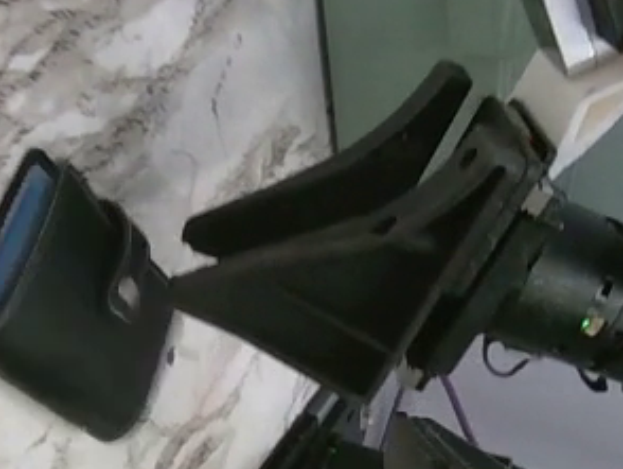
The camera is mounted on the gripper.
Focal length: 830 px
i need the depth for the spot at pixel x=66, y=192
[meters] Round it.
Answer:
About 0.28 m from the camera.
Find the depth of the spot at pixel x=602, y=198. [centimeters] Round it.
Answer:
That's 52 cm.
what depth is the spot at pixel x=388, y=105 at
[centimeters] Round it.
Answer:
Looks like 51 cm.
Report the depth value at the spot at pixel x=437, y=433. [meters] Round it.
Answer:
That's 0.13 m.
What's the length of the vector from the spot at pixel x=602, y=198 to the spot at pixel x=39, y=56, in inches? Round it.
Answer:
Around 14 in, point to point.
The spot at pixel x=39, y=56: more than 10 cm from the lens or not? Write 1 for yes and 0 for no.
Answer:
1
